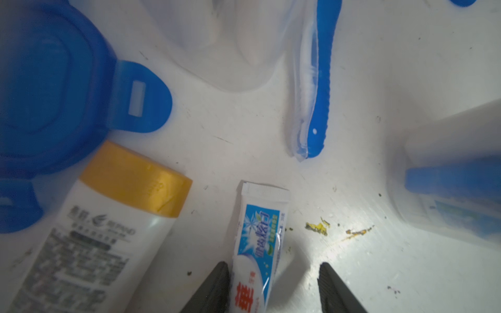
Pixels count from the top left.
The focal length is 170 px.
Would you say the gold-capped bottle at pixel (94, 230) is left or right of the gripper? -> left
